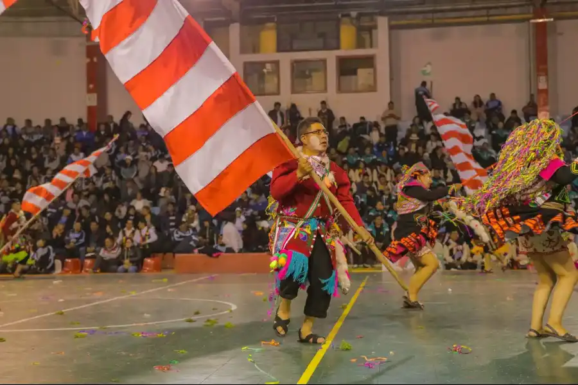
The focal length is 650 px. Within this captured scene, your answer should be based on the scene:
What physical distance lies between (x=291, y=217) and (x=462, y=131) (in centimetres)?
613

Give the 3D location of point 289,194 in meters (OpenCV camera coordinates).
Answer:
(0.01, 0.01, 5.46)

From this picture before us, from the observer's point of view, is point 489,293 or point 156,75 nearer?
point 156,75

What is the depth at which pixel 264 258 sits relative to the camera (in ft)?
51.6

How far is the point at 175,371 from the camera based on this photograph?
4.46 m

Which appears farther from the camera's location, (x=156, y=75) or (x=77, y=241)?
(x=77, y=241)

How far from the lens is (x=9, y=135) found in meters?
22.2

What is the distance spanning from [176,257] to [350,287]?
20.5ft

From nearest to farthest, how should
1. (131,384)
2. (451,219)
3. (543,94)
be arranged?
(131,384)
(451,219)
(543,94)

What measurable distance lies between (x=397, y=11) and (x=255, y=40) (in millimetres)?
4978

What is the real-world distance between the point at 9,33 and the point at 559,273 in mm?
23248

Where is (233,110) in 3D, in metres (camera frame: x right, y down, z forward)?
(-0.41, -0.60, 4.80)

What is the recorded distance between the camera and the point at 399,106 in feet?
74.2

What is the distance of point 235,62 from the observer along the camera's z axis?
22562 mm

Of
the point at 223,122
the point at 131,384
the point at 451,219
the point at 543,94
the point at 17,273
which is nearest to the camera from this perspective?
the point at 131,384

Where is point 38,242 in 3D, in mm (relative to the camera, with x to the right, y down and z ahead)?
(-6642, 1335, 17234)

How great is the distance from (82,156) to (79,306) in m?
12.7

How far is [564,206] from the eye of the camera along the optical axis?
5414 millimetres

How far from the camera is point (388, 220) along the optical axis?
16969 mm

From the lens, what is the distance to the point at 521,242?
18.4 ft

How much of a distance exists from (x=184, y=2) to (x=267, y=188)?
7417 mm

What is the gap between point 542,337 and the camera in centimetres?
555

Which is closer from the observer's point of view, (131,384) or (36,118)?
(131,384)
